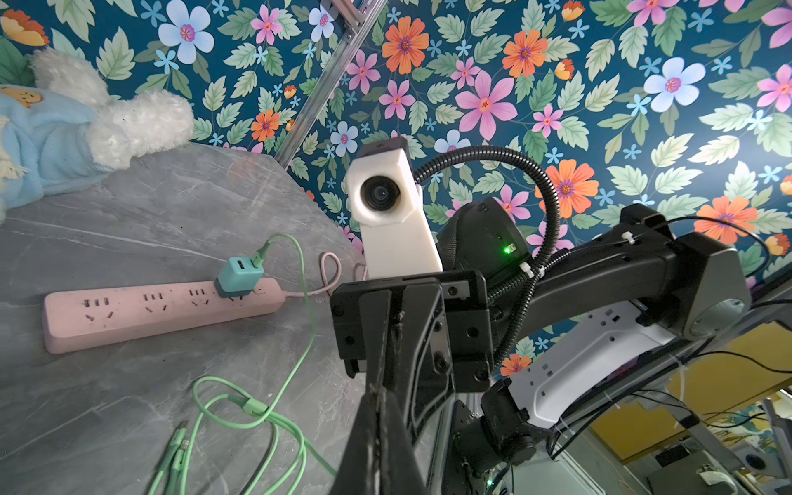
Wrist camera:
1. Is the pink power strip positioned to the left or right of the gripper in this frame?
My answer: left.
2. How far forward along the gripper's axis does the pink power strip sit relative to the gripper's fingertips?
13.0 cm from the fingertips.
3. From the fingertips, how far forward (along the gripper axis) is the teal charger block?
Estimated 21.5 cm.
4. Exercise: find the lateral displacement from the fingertips to the teal charger block.
17.5 cm to the left or so.
